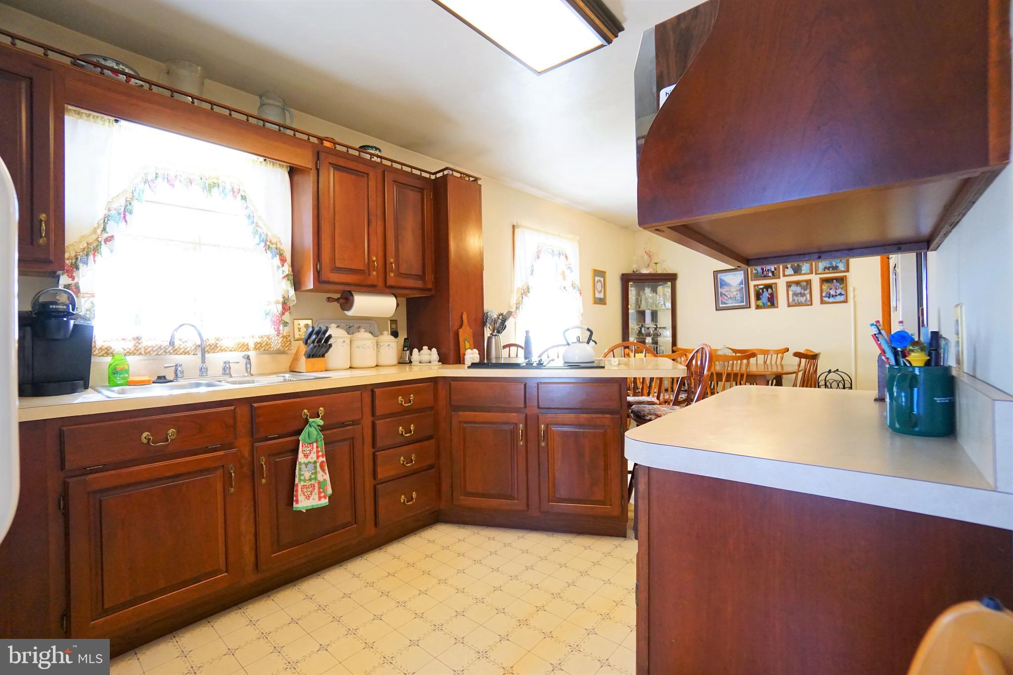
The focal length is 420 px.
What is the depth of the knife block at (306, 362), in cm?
240.4
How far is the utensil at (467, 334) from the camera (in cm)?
278.7
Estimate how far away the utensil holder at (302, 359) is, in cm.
240.4
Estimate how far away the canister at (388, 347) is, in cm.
277.4
